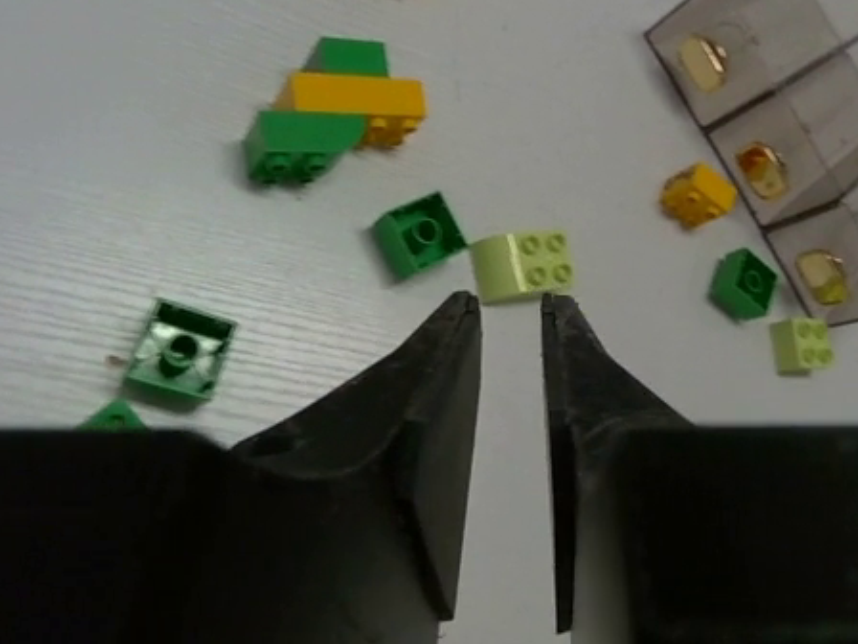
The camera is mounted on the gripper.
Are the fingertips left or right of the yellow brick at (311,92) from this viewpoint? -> Right
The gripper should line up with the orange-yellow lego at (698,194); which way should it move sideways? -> Right
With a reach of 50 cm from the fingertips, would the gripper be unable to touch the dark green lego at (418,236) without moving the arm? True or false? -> False
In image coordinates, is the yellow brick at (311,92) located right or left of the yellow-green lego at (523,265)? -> Left
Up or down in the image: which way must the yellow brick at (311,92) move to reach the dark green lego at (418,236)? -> Down
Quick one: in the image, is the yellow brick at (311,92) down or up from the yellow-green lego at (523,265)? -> Up
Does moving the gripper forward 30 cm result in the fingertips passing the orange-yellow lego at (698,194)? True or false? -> True
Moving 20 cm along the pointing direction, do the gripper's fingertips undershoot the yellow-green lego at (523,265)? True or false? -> False
